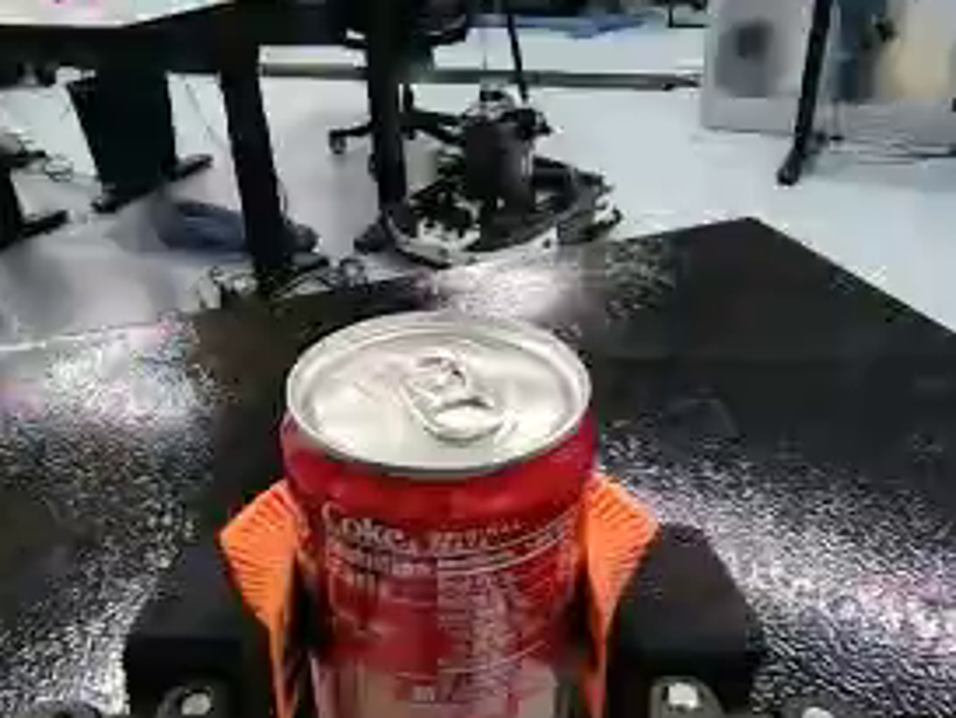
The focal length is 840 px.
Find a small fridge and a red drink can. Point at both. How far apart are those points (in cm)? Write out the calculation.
Small fridge: pixel (831, 502), depth ≈ 30.4 cm
Red drink can: pixel (439, 705), depth ≈ 15.7 cm
Offset across the image ≈ 14.2 cm
Depth offset = 30.4 − 15.7 = 14.7 cm
Distance = √(offset across the image² + depth offset²) = √(14.2² + 14.7²) = 20.4 cm
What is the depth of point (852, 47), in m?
3.130
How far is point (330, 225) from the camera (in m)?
2.740
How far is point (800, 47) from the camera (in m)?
3.216
